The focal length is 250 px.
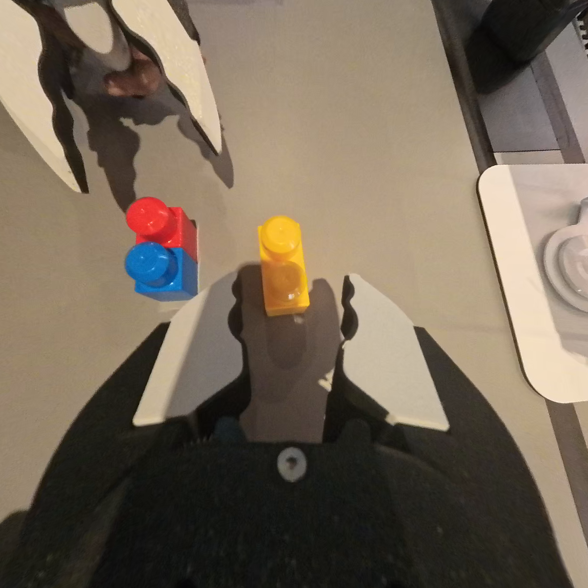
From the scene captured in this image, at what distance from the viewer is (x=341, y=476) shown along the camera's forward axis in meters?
0.048

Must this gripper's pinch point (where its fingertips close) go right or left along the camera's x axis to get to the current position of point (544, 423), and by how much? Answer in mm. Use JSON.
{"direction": "right", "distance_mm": 207}

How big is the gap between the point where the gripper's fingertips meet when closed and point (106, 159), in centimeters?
22.2

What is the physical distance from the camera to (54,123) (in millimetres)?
135

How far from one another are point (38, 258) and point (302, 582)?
0.918 ft

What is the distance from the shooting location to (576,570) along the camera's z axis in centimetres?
18.4

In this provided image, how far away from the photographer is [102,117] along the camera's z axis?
0.234 metres

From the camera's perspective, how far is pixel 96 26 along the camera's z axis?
149 mm

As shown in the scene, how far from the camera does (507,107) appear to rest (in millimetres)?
272

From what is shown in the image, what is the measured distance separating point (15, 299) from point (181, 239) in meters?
0.148

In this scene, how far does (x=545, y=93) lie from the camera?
28.0cm

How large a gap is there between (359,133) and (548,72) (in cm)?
25.2

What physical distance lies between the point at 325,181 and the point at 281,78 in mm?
128

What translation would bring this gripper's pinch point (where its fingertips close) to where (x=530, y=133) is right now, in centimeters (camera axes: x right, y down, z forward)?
(25.6, -16.4, 12.3)

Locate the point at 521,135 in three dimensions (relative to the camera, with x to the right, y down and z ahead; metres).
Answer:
(0.244, -0.170, 0.265)

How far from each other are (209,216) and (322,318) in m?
0.136

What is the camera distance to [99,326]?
196 millimetres

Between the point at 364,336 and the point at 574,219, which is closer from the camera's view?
the point at 364,336

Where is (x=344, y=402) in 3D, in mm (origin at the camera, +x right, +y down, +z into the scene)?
(15, 33, 74)

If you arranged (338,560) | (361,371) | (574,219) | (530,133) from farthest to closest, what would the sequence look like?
(530,133), (574,219), (361,371), (338,560)

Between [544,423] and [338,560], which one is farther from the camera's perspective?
[544,423]

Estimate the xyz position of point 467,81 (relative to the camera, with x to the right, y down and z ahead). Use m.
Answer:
(0.194, -0.236, 0.275)

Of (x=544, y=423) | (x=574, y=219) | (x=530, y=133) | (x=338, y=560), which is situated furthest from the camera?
(x=530, y=133)

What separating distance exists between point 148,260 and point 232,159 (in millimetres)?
140

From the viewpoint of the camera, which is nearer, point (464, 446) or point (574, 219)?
point (464, 446)

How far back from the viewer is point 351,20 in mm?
282

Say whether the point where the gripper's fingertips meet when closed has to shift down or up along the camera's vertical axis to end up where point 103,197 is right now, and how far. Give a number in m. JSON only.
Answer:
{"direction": "up", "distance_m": 0.076}
